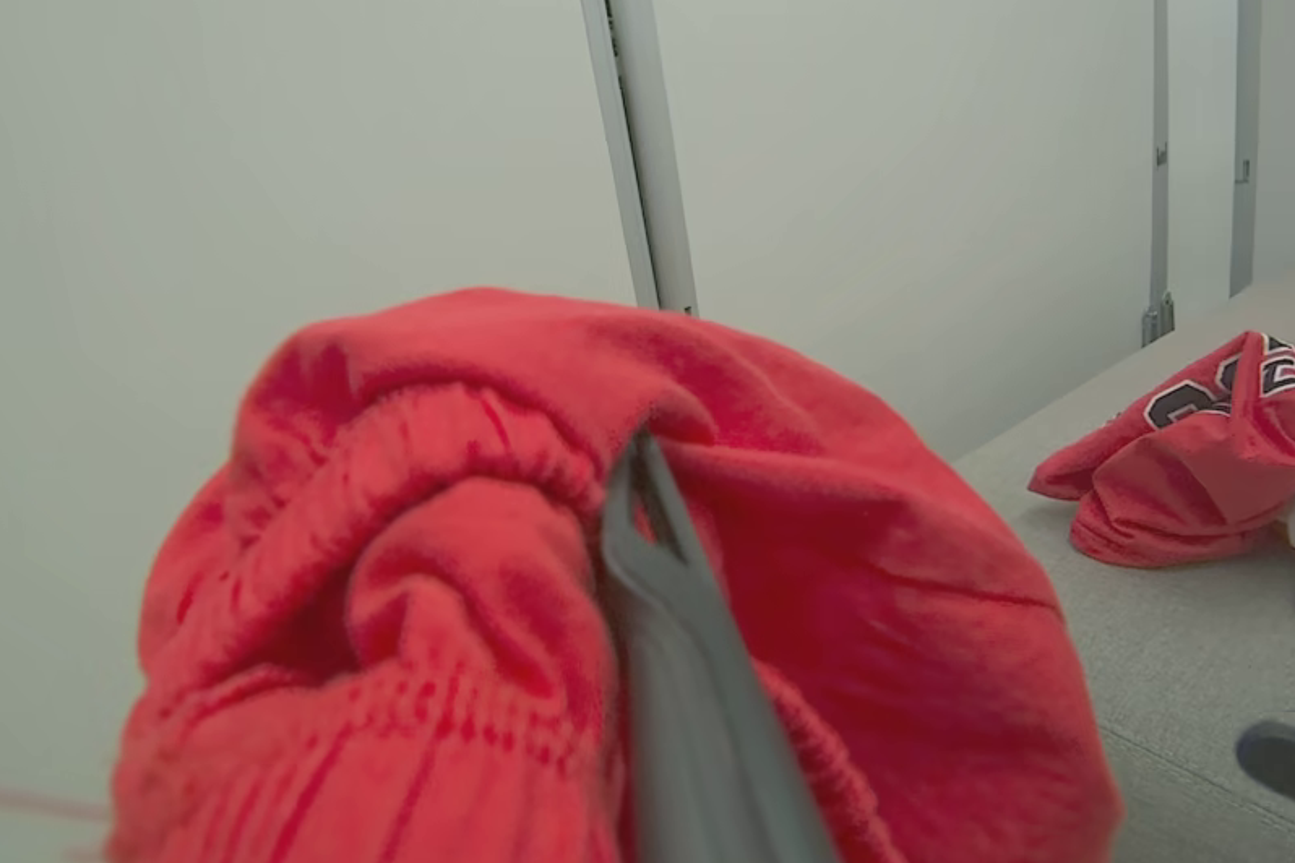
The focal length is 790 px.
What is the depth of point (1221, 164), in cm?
125.3
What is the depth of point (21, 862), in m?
0.555
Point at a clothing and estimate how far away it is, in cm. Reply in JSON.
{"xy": [1261, 448], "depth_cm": 42.7}
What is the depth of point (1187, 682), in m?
0.421
